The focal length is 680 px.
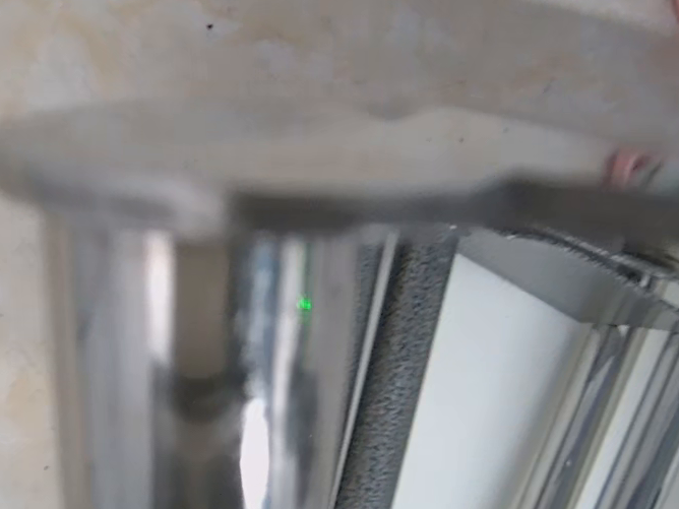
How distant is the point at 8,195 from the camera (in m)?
0.221

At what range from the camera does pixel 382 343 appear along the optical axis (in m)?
0.257

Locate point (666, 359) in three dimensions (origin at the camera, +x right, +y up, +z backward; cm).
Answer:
(12.7, -4.3, -32.2)

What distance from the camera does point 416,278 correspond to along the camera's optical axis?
0.860ft

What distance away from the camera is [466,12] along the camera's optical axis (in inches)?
12.51

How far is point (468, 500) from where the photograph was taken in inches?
13.51

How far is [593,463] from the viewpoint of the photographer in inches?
12.67

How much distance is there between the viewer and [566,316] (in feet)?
1.183

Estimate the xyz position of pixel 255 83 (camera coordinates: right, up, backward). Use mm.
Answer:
(-34, 60, -272)

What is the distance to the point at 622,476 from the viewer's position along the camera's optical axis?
1.035 feet

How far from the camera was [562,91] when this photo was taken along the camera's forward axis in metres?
0.347
